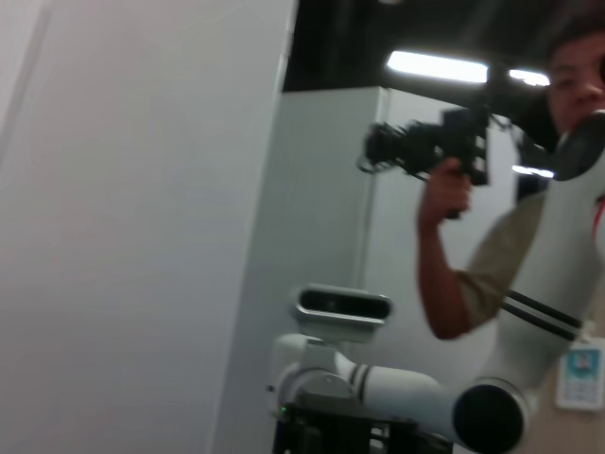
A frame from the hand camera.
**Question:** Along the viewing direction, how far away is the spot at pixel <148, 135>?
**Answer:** around 88.3cm

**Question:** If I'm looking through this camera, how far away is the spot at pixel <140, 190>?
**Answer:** around 85.2cm

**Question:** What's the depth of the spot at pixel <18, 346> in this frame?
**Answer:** around 76.2cm

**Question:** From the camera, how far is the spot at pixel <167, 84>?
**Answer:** around 91.6cm

